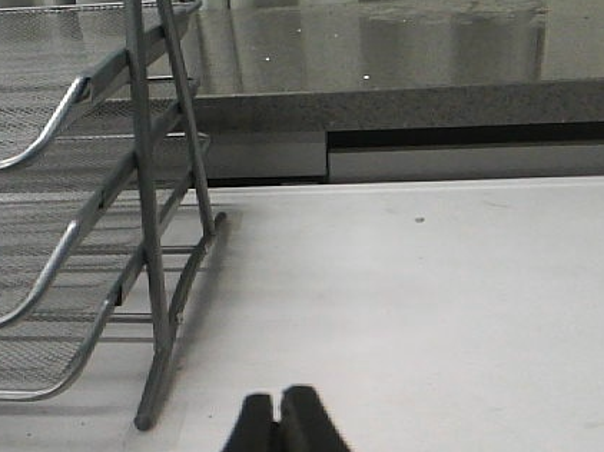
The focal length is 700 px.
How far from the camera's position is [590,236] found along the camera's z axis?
0.581 meters

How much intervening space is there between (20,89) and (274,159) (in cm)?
29.5

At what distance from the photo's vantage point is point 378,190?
68.5cm

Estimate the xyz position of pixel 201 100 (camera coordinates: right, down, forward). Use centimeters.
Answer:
(-9.6, -11.9, 67.4)

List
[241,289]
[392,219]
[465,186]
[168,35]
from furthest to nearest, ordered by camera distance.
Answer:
[465,186] → [392,219] → [241,289] → [168,35]

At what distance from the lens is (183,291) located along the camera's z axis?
1.604 feet

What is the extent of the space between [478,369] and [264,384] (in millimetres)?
130

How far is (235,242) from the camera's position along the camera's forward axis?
0.601 metres

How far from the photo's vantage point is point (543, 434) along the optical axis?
0.377 metres

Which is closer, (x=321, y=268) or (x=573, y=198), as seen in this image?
(x=321, y=268)

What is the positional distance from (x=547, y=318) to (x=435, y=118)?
0.252 metres

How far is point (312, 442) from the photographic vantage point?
0.091 m

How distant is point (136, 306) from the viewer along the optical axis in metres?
0.487

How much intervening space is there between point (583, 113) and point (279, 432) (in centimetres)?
63.2

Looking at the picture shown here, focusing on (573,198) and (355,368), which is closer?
(355,368)

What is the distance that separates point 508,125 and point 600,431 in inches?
14.64

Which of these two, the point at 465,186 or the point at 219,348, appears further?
the point at 465,186

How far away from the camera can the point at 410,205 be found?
0.651 meters

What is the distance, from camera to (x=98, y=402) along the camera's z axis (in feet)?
1.356

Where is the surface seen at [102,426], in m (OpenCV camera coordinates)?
(-0.113, 0.114, 0.393)

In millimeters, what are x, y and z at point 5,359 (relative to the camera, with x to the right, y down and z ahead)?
(-189, 85, 440)

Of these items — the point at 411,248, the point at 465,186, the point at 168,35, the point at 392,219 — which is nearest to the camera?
the point at 168,35

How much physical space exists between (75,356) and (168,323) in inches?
3.30
